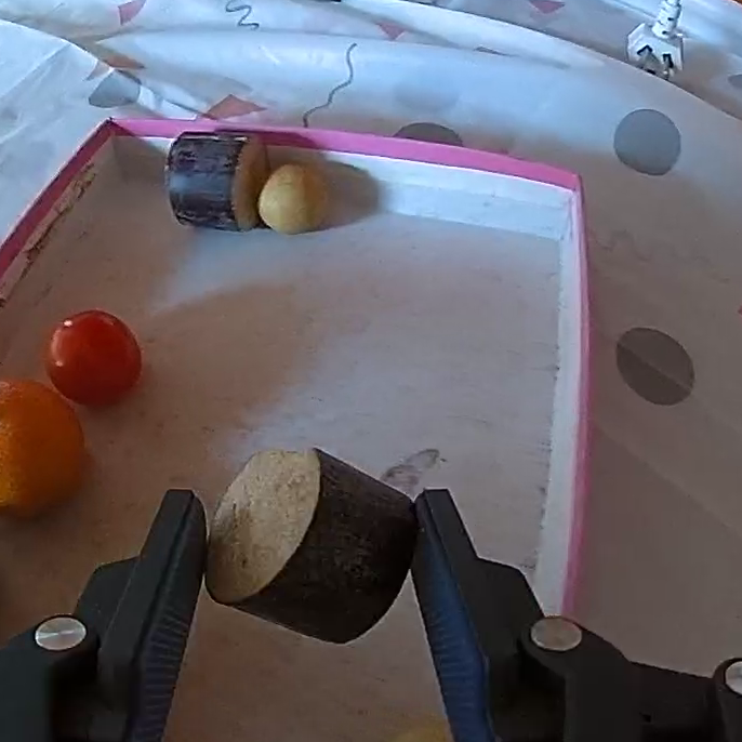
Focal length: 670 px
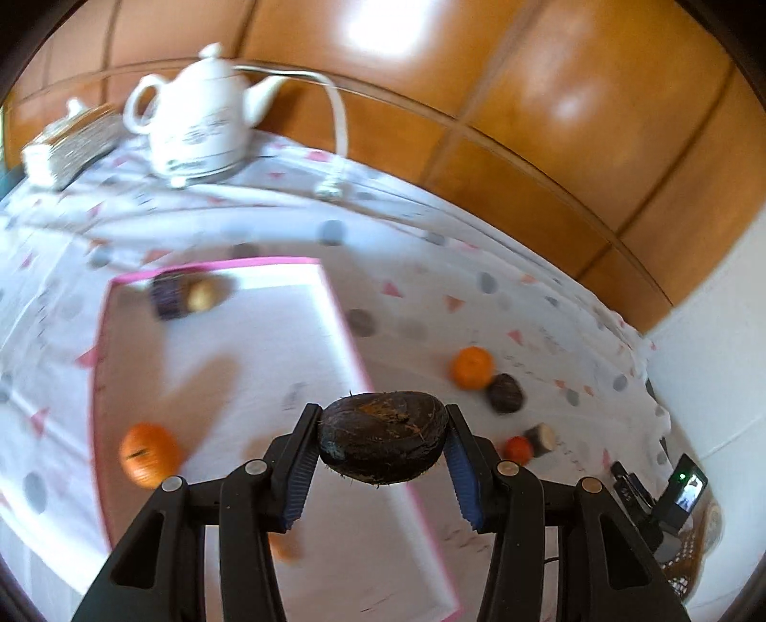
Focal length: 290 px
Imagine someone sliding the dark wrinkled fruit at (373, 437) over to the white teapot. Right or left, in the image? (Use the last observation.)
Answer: left
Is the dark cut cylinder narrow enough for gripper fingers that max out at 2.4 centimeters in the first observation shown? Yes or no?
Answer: no
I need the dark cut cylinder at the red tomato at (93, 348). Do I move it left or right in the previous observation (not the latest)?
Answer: left
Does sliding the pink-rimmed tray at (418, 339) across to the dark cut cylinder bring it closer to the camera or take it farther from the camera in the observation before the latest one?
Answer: closer
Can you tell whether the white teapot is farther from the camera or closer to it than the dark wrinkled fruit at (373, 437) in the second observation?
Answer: farther
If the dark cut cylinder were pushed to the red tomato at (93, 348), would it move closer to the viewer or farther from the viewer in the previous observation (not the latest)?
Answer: farther
